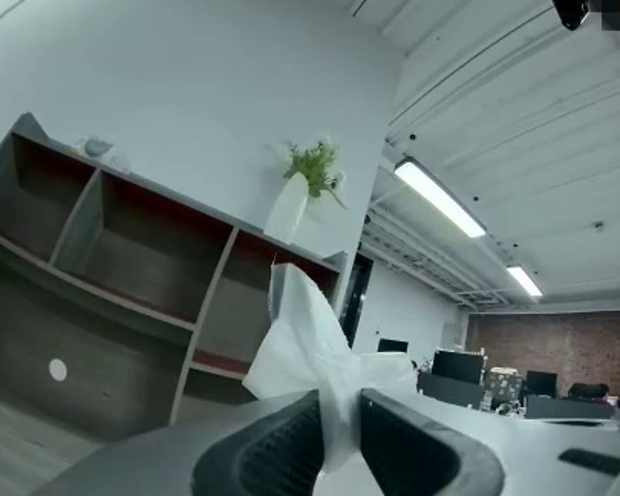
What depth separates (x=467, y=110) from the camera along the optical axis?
1381mm

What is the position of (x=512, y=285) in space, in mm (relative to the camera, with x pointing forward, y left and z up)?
(3203, -3623, -579)

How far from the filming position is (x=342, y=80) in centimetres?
89.9

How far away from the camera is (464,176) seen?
1.915 m

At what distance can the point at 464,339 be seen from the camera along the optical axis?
4.159 m

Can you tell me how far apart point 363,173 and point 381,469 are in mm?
845

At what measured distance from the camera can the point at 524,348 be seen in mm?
2997

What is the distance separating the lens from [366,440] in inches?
3.24

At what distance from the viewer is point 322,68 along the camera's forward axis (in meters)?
0.868

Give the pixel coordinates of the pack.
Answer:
(305, 343)

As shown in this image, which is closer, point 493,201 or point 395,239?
point 493,201

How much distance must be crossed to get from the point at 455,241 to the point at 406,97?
2.125 metres

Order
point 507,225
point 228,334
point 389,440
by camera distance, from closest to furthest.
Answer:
point 389,440
point 228,334
point 507,225

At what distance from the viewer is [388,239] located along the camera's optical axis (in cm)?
355.7

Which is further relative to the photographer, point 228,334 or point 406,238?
point 406,238

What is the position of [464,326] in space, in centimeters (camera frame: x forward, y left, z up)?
(430.9, -348.4, -172.8)

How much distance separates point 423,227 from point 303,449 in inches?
126.20

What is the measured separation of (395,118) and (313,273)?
1.743 meters
